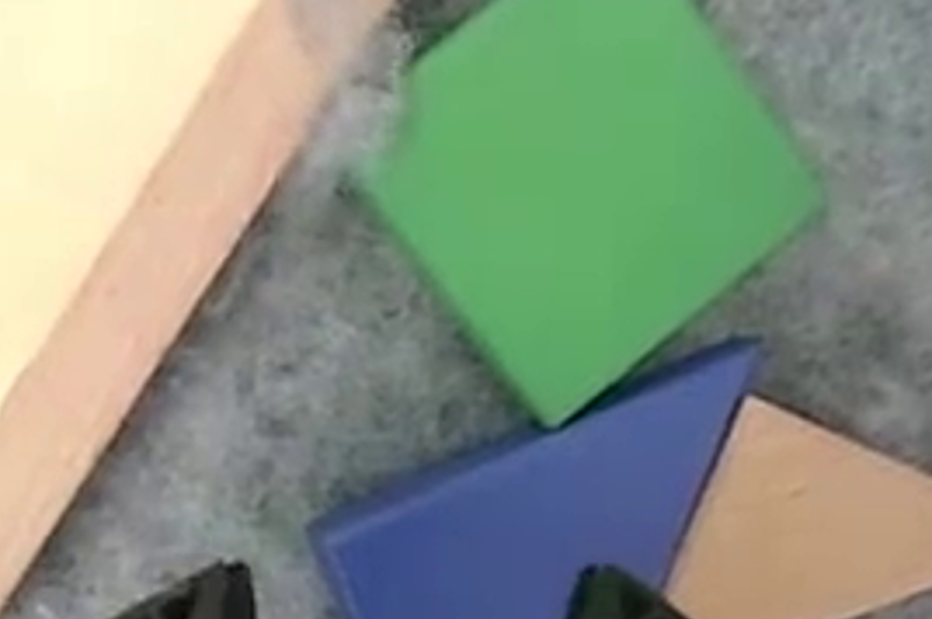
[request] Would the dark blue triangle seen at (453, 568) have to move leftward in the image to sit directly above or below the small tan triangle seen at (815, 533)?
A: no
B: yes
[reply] A
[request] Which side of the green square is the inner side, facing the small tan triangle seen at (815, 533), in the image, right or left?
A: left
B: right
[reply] B
